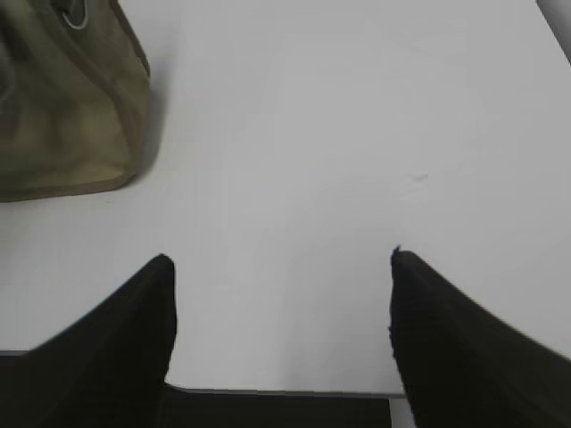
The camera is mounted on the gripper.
Prompt: What's the camera's distance to the point at 517,143?
1: 178 cm 2: 86 cm 3: 369 cm 4: 42 cm
Response: 4

Prompt: How far off is the point at 49,174 from whoever took this picture?
1: 21 cm 2: 10 cm 3: 43 cm 4: 90 cm
Response: 3

Prompt: At what distance from the camera does the point at 398,92 appear?
1: 167 cm 2: 24 cm 3: 88 cm 4: 46 cm
Response: 4

Prompt: How much more distant than the point at 310,409 is the point at 210,67?
1: 19 cm 2: 12 cm
Response: 1

Prompt: Work out how far the point at 265,237 is from the camera's viewpoint.
1: 39 cm 2: 6 cm 3: 21 cm 4: 12 cm
Response: 1

